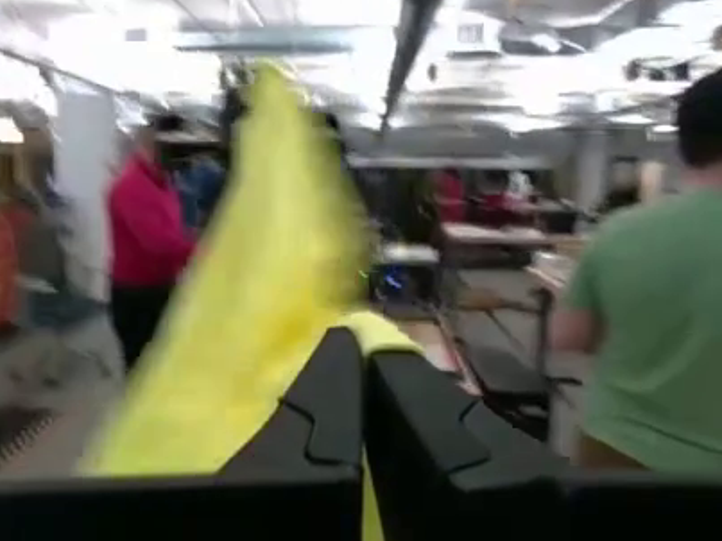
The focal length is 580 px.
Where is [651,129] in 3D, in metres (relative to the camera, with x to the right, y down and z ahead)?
(2.410, -1.178, 5.060)

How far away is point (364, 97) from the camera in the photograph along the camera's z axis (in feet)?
16.29

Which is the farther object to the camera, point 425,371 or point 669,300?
point 669,300

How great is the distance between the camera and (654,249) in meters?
1.07

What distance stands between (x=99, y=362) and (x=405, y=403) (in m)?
4.38

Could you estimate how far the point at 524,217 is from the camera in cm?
502.7

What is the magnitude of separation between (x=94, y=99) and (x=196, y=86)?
0.87 m

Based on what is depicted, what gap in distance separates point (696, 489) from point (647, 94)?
568.9 cm

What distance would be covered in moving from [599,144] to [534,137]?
538 mm

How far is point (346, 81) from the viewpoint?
4928 millimetres

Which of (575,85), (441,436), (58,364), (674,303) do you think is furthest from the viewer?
(575,85)

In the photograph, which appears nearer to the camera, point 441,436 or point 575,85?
point 441,436

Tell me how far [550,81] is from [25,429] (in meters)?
4.65

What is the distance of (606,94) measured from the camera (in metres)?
5.02

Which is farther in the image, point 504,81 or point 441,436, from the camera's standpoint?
point 504,81

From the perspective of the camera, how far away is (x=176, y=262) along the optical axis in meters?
2.32

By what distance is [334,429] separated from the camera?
68 mm

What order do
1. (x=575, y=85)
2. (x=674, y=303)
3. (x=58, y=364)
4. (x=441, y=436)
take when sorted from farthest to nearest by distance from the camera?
(x=575, y=85)
(x=58, y=364)
(x=674, y=303)
(x=441, y=436)

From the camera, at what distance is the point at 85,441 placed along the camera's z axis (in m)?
2.98

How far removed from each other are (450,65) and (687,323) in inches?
172.05

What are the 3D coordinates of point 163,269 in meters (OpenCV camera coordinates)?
(-0.808, -0.004, 2.317)

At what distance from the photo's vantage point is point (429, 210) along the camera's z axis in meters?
5.05

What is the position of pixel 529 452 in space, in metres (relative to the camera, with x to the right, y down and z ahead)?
(0.018, 0.020, 0.066)
